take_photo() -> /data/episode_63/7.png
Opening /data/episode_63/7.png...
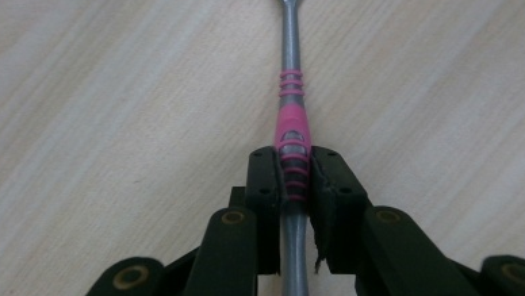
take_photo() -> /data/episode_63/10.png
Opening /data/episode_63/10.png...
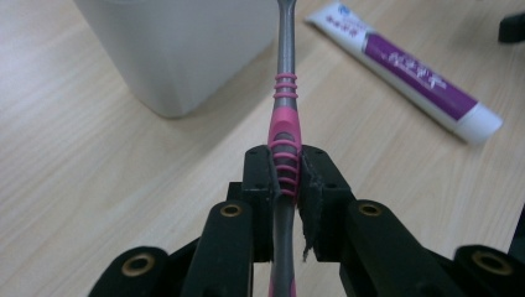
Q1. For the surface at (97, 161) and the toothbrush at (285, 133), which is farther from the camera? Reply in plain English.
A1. In this photo, of the surface at (97, 161) and the toothbrush at (285, 133), the more distant one is the surface at (97, 161).

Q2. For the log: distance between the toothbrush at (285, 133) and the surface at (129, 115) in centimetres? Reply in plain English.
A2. Straight-line distance, the toothbrush at (285, 133) to the surface at (129, 115): 17.4 cm.

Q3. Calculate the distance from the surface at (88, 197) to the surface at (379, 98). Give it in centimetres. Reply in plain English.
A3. Between the surface at (88, 197) and the surface at (379, 98), the distance is 25.6 cm.

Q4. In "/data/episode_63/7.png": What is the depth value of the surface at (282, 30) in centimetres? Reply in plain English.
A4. The scene depth at the surface at (282, 30) is 10.9 cm.

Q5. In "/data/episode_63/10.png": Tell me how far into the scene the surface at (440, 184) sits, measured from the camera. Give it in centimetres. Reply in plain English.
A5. The surface at (440, 184) appears at a camera distance of 21.6 cm.

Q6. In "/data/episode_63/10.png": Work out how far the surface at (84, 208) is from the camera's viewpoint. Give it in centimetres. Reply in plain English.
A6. Seen from the camera, the surface at (84, 208) lies at a depth of 18.6 cm.

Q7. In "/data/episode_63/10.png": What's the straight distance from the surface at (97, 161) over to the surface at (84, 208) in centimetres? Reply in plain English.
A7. The surface at (97, 161) and the surface at (84, 208) are 3.6 cm apart.

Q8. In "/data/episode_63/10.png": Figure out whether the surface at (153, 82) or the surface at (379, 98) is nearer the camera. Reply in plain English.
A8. The surface at (379, 98) and the surface at (153, 82) differ in depth, and the closer of them is the surface at (153, 82).

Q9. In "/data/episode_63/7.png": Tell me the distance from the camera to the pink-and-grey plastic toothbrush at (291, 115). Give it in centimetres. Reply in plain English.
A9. Seen from the camera, the pink-and-grey plastic toothbrush at (291, 115) lies at a depth of 9.6 cm.

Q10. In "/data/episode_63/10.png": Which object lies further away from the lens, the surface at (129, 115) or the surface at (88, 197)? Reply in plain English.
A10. As for the surface at (129, 115) and the surface at (88, 197), the farther away is the surface at (129, 115).

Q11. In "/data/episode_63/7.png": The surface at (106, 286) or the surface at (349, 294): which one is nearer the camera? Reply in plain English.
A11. Between the surface at (106, 286) and the surface at (349, 294), the one closer to the camera is the surface at (106, 286).

